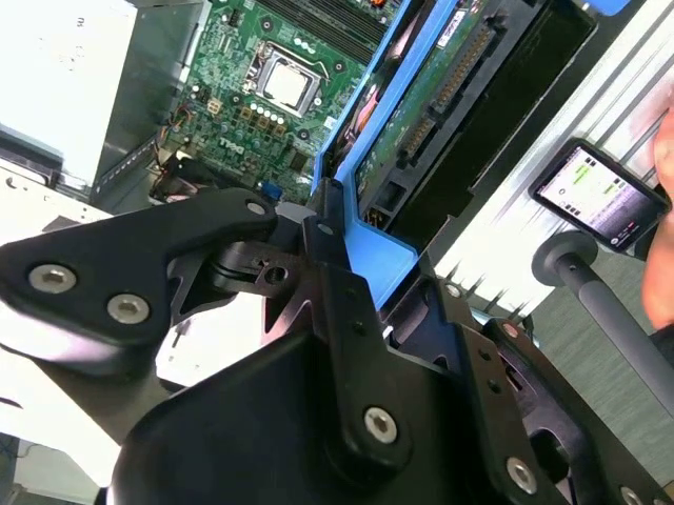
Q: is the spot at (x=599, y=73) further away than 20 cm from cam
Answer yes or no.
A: yes
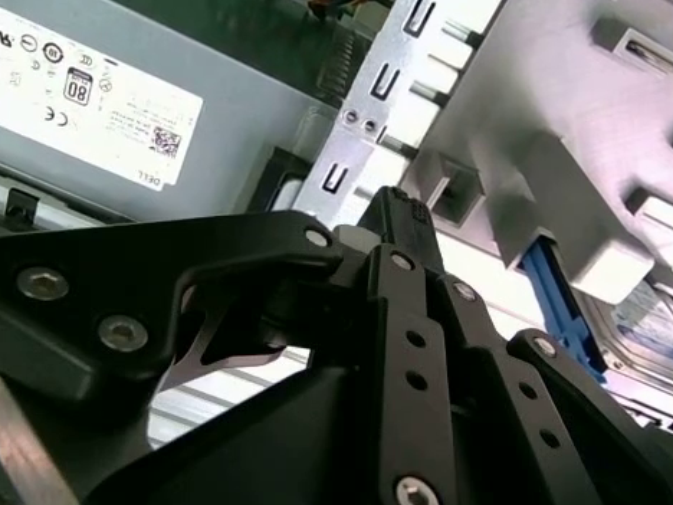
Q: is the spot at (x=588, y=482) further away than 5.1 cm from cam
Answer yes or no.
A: yes
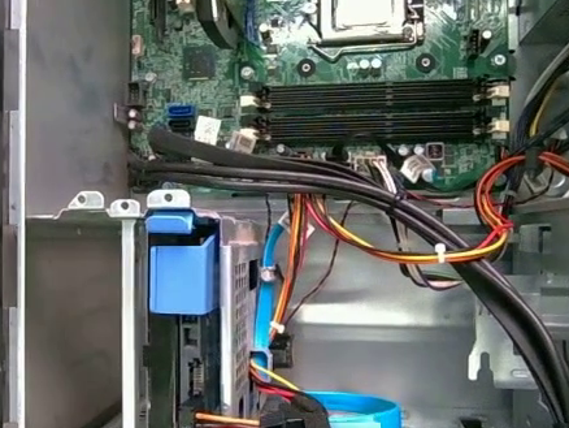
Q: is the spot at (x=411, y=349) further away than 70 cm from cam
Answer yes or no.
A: no
